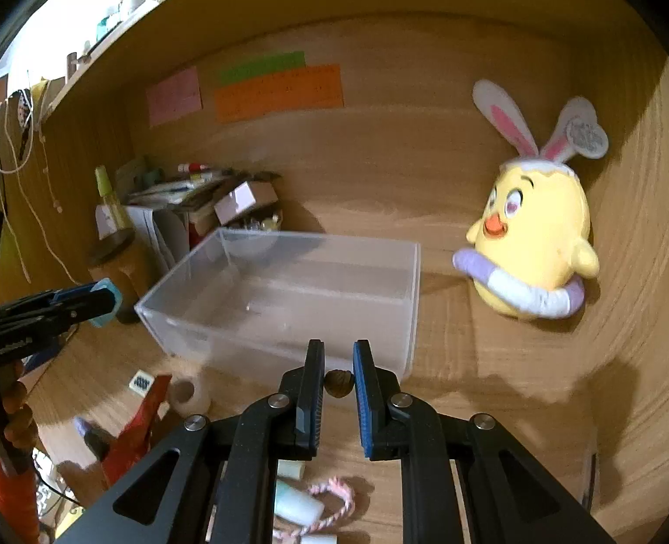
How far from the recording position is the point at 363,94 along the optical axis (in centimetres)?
29.6

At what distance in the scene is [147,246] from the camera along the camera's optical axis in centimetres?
33.0

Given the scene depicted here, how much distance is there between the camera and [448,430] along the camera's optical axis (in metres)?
0.06

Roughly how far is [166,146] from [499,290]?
0.58 m

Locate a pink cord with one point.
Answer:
(349, 502)

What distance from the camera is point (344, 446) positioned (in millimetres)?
179

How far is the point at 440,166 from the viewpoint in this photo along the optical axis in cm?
32.3

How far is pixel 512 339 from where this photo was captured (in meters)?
0.24

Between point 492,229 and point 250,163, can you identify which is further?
point 250,163

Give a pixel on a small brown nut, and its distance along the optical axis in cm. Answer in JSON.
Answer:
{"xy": [339, 383], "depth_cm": 10.4}

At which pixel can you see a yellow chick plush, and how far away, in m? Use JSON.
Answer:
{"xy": [536, 246], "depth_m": 0.195}

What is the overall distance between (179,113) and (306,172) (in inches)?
10.79

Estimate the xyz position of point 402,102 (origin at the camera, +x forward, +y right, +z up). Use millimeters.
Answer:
(289, 86, 219)

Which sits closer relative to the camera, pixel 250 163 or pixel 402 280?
pixel 402 280

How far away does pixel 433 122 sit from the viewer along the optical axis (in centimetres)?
29.2

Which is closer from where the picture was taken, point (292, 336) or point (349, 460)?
point (349, 460)

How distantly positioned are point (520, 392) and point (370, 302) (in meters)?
0.20

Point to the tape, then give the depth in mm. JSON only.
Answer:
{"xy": [117, 294], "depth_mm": 159}

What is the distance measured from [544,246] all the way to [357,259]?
7.90 inches

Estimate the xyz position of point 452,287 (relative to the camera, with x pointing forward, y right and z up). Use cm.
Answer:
(32.2, 15.1, -1.9)

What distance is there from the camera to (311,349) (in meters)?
0.11
